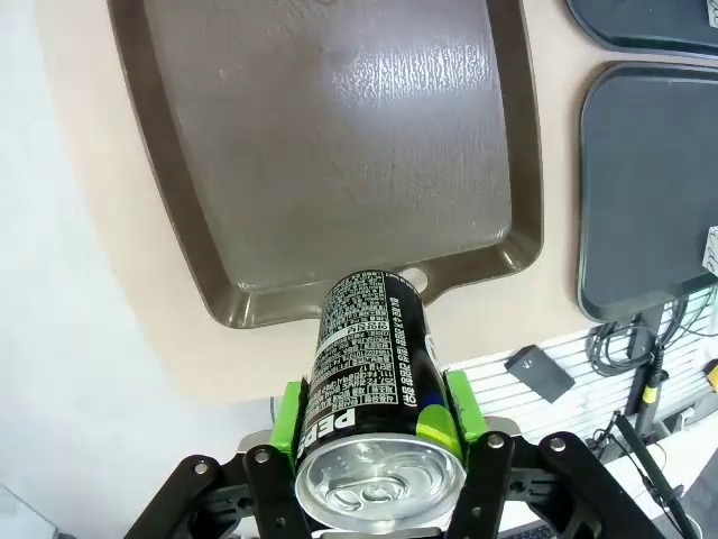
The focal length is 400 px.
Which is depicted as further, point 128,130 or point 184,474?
point 128,130

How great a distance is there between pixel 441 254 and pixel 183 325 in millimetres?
249

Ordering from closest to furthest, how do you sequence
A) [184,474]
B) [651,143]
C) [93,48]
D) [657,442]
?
[184,474], [93,48], [651,143], [657,442]

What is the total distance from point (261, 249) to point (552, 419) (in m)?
0.680

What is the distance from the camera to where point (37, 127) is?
0.246 meters

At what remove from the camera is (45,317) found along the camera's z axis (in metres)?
0.423

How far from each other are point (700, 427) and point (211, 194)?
48.61 inches

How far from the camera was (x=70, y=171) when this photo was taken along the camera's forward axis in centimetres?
27.2

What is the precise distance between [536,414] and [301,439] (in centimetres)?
72.2

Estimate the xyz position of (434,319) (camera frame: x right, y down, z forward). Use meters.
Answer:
(0.065, 0.027, 0.383)

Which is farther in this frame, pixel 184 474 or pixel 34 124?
pixel 34 124

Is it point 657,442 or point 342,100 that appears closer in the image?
point 342,100

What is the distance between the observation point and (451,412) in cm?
11.9

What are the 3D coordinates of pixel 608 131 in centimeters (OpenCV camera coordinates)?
(21.3, -14.0, 29.5)

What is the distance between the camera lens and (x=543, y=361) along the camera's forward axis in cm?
62.1

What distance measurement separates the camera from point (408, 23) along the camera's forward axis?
0.802 feet

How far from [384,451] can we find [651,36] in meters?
0.398

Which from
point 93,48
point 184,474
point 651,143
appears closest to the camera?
point 184,474

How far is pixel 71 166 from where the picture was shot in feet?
0.887

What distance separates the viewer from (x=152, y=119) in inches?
9.77

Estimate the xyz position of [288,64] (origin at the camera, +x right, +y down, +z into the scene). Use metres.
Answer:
(-0.055, -0.160, 0.253)

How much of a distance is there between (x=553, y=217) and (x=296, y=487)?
0.325 metres

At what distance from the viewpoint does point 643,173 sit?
1.043ft
